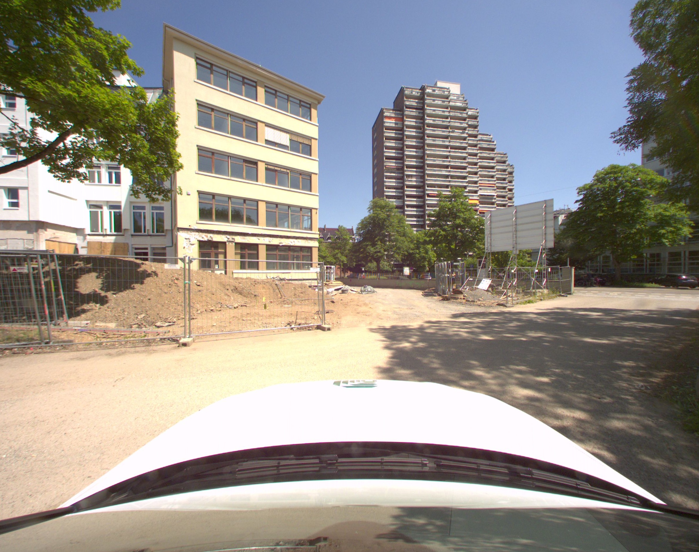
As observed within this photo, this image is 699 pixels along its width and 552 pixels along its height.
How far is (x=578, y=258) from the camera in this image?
121 ft

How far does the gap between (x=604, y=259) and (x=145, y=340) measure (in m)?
57.1

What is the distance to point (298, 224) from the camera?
3355 cm

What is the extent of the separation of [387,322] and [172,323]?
736cm

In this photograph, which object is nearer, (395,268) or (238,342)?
(238,342)

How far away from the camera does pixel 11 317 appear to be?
7.81m

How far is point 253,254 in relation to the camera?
2607 centimetres

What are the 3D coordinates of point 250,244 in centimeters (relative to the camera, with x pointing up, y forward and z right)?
(303, 2591, -950)

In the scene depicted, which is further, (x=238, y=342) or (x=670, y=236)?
(x=670, y=236)

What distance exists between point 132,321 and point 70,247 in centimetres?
2575

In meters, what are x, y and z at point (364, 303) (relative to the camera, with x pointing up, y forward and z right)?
(-1.48, 14.63, 0.82)

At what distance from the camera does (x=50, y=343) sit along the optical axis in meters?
5.83

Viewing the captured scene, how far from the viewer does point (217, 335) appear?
7078 mm

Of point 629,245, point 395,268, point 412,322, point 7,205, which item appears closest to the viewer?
point 412,322

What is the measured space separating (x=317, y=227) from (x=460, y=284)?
15.9 meters

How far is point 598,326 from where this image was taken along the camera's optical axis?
7760mm

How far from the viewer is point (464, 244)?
29.4 meters

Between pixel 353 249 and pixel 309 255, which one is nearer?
pixel 309 255

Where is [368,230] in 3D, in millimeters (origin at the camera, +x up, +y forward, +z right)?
(6821, 40737, 2803)

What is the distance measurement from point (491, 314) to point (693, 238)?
4086 cm

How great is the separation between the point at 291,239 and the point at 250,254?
16.9 ft

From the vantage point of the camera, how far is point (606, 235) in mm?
30216

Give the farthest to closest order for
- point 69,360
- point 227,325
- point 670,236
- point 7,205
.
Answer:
point 670,236 > point 7,205 > point 227,325 > point 69,360
